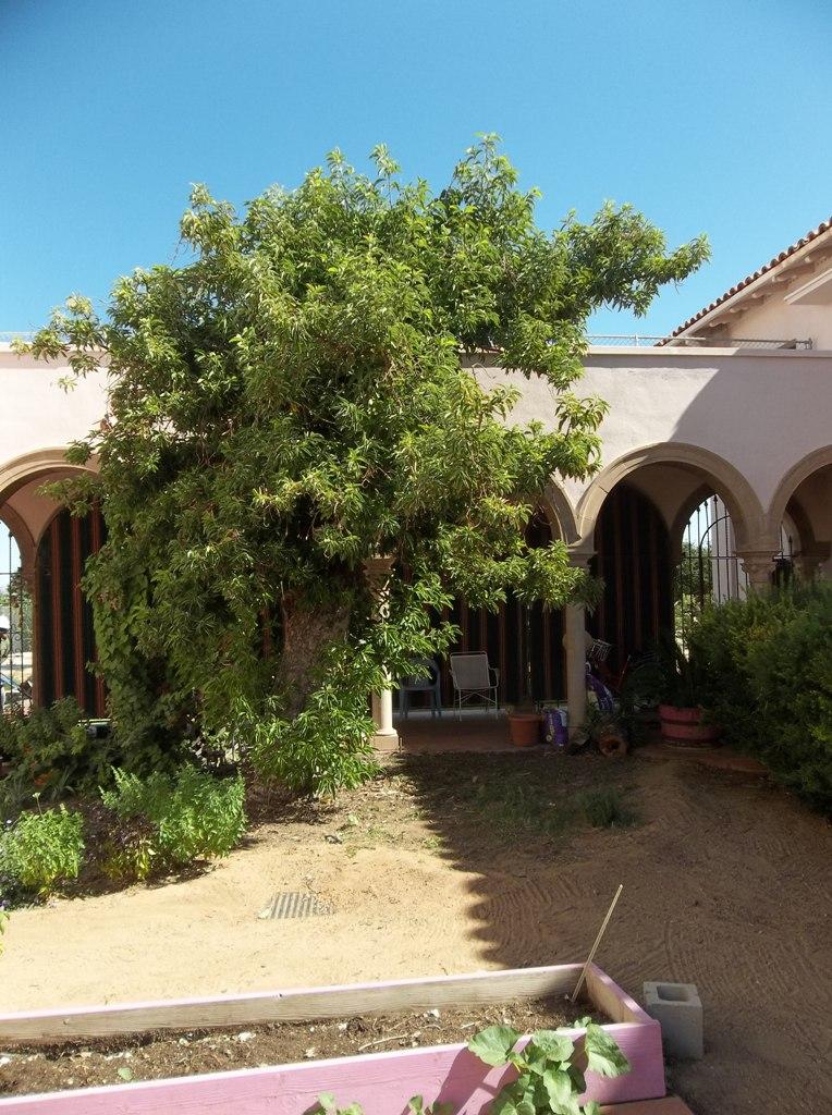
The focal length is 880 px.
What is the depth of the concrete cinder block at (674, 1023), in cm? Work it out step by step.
Endpoints: (674, 982), (674, 1058)
Actual size ≈ 29.5 cm
Size in pixels = 1058 − 982 = 76 px
Depth = focal length × actual size ÷ size in pixels = 880 × 29.5 ÷ 76 = 341.6 cm
